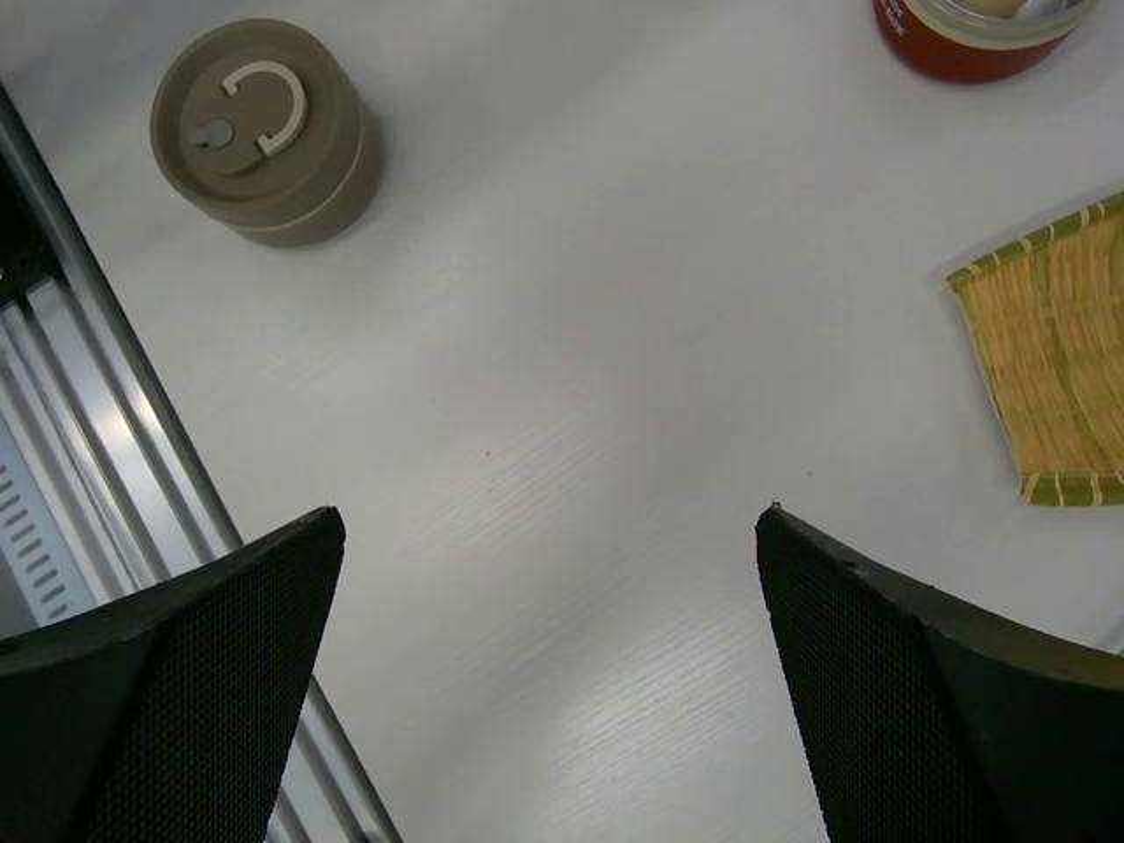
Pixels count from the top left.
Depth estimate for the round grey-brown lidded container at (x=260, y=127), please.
Its depth is about 14.8 inches.
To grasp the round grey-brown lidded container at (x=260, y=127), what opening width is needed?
I'd say 4.3 inches.
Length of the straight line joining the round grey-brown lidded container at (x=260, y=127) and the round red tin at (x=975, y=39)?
Roughly 15.2 inches in a straight line.
